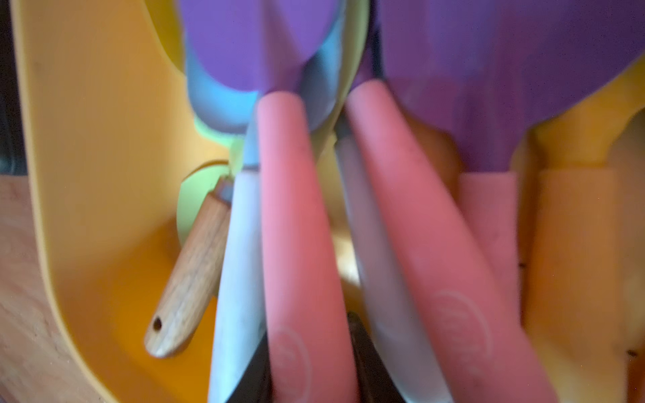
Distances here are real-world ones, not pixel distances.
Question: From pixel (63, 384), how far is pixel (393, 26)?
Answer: 54.3 cm

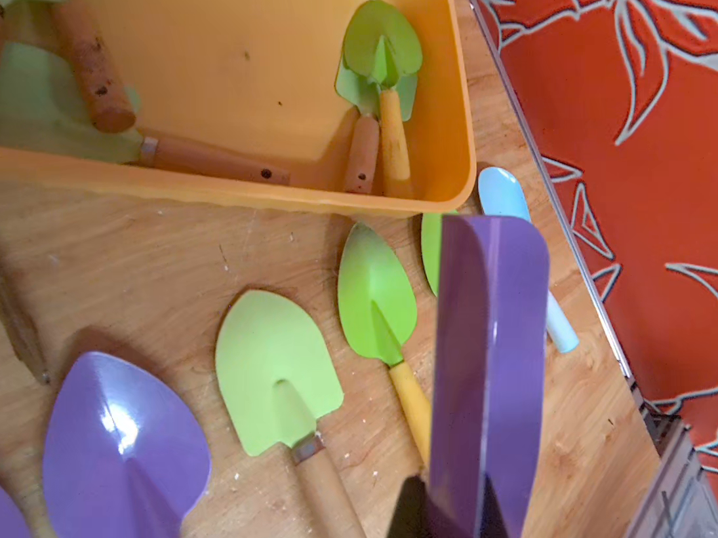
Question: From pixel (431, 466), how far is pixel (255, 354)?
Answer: 25.4 cm

